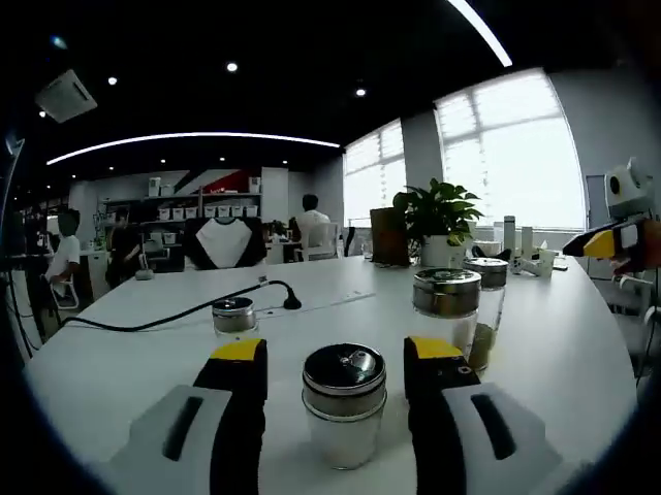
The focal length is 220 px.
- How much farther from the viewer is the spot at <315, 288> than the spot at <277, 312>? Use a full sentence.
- Compared with the spot at <277, 312>, the spot at <315, 288> is farther from the lens by 0.187 meters.
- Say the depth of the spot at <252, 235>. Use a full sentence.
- From the look of it, the spot at <252, 235> is 1.153 meters from the camera.
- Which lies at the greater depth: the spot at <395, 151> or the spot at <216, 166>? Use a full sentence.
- Depth comparison of the spot at <395, 151> and the spot at <216, 166>: the farther is the spot at <216, 166>.
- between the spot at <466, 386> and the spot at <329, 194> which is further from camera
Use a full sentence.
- Between the spot at <466, 386> and the spot at <329, 194>, the more distant from the lens is the spot at <329, 194>.
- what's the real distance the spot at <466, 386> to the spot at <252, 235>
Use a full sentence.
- The estimated distance from the spot at <252, 235> to the spot at <466, 386> is 1.217 meters.
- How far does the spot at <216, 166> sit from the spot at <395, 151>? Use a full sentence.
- The segment joining the spot at <395, 151> and the spot at <216, 166> has a length of 4.044 meters.
